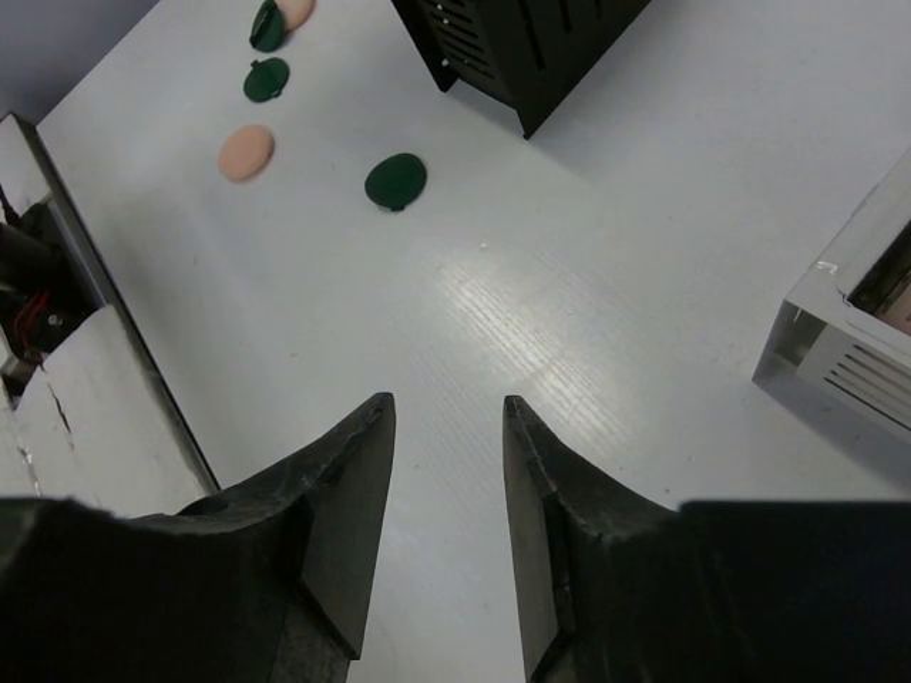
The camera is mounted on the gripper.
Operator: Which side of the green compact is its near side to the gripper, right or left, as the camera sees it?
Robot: right
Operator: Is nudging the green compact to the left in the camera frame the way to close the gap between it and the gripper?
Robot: no
